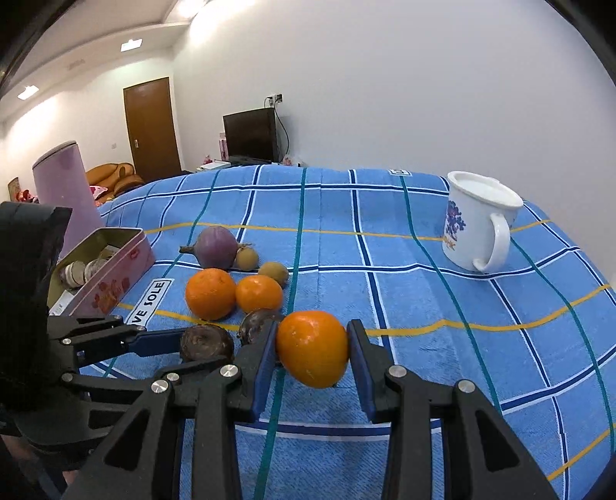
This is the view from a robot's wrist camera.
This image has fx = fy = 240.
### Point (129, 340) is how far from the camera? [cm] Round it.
Approximately 12 cm.

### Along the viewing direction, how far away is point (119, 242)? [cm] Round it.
Estimated at 28 cm.

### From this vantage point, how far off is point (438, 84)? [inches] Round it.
Estimated at 29 in.

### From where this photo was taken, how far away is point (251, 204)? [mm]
Looks like 335 mm.

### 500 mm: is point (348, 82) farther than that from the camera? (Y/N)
Y.

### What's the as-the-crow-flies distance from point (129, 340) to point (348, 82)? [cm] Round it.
150 cm or so.

